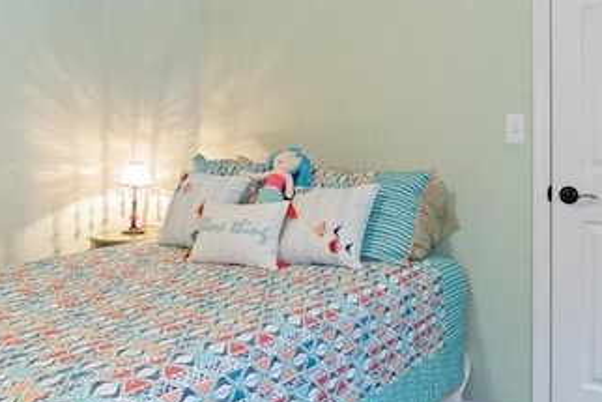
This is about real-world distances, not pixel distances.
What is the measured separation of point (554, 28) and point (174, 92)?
1.94 meters

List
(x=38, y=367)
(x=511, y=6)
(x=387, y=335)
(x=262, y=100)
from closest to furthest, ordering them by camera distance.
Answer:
(x=38, y=367) → (x=387, y=335) → (x=511, y=6) → (x=262, y=100)

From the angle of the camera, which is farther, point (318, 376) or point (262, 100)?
point (262, 100)

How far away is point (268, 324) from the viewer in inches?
65.0

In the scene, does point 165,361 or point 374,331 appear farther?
point 374,331

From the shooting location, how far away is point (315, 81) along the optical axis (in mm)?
3028

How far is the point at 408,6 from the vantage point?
2.72 m

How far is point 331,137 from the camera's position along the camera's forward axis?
299 centimetres

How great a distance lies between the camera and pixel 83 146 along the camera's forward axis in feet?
10.8

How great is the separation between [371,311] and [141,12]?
2234mm

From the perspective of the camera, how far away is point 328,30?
9.73 ft

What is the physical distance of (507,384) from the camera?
2610mm

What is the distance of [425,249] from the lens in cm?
244

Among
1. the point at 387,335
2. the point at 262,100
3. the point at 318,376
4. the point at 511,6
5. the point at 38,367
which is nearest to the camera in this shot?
the point at 38,367

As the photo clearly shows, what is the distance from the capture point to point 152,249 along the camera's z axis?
263 centimetres

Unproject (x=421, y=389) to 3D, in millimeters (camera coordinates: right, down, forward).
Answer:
(404, 629, 2227)

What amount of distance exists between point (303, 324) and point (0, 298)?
0.87 m

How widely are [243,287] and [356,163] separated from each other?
1.09 m

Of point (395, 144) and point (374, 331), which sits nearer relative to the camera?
point (374, 331)

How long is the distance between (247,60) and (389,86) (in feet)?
2.72

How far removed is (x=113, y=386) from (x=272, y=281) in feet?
2.93

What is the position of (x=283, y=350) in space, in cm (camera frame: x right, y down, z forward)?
(-4, 36, 161)

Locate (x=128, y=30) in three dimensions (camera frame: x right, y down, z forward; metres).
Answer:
(-0.93, -0.91, 3.40)
